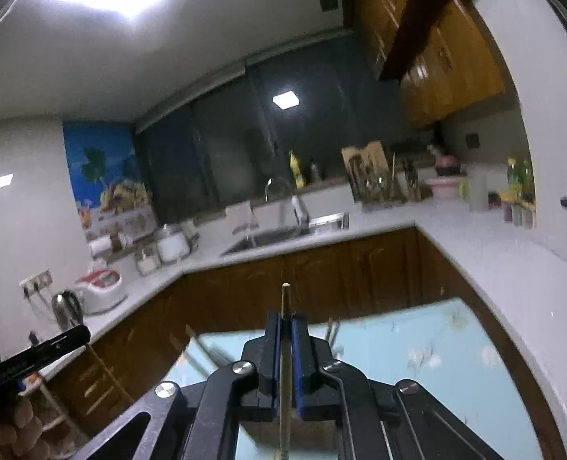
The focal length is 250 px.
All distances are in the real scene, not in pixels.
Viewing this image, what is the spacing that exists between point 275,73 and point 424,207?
61.25 inches

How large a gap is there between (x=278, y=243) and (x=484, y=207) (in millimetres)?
1125

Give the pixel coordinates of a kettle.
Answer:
(69, 304)

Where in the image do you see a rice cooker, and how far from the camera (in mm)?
(101, 289), 1035 mm

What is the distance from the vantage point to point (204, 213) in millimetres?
2143

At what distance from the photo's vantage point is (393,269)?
1215 mm

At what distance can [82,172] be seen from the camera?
5.016 feet

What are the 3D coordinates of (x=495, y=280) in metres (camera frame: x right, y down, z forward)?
(0.512, 0.106, 0.430)

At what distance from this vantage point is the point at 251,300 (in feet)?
4.85

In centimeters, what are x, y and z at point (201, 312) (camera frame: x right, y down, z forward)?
(-57.2, 56.5, 160.9)

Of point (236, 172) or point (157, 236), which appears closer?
point (157, 236)

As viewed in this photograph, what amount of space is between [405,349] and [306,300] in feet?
3.23

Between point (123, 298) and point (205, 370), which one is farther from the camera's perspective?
point (123, 298)

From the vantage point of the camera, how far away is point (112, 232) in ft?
5.75

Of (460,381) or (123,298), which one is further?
(123,298)

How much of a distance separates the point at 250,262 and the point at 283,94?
1.38 m

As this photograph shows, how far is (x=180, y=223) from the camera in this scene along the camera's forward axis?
2120mm

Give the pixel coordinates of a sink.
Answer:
(278, 235)

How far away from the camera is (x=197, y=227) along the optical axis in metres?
2.10

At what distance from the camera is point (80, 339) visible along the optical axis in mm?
161
